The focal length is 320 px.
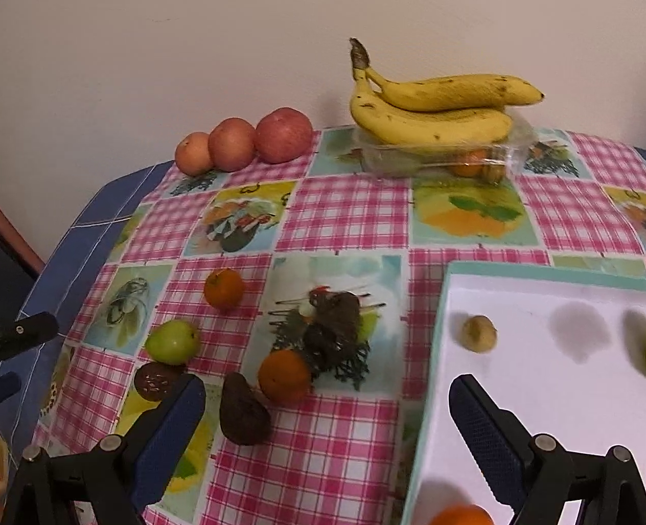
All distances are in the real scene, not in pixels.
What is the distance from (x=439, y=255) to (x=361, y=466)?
6.60 inches

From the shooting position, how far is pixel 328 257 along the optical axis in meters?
0.270

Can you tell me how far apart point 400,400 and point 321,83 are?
16.14 inches

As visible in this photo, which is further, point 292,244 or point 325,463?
point 292,244

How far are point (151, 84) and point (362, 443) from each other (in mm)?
599

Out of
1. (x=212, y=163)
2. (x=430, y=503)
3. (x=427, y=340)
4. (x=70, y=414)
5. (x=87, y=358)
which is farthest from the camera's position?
(x=212, y=163)

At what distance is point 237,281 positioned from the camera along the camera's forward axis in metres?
0.258

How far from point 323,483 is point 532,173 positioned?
36.3 centimetres

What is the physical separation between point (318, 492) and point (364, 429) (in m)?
0.051

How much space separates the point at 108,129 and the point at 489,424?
2.431ft

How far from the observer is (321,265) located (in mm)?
268

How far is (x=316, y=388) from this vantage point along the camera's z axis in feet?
0.664

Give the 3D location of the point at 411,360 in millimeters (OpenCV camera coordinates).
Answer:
(60, 66, 198)

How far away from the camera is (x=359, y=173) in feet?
1.146

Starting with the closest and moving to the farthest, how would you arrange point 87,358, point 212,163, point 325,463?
point 325,463 < point 87,358 < point 212,163

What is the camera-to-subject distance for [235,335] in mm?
248

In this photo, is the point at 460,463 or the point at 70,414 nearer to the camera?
the point at 460,463

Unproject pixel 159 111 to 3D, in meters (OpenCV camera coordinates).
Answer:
(-0.295, -0.282, 0.468)

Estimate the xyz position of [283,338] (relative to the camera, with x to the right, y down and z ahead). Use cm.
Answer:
(-3.0, 5.8, 23.5)

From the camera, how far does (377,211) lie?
0.950 feet

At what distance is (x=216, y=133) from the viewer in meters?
0.397

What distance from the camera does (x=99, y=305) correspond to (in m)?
0.325
